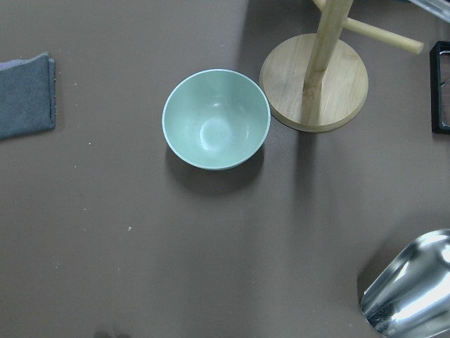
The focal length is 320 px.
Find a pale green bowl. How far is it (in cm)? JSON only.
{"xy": [216, 118], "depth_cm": 44.6}
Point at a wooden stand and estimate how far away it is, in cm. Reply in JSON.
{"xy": [315, 85], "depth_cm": 44.1}
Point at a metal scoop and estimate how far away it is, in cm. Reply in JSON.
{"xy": [411, 289], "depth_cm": 36.4}
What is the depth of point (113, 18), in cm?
51.8
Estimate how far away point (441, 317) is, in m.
0.36
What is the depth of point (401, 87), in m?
0.45
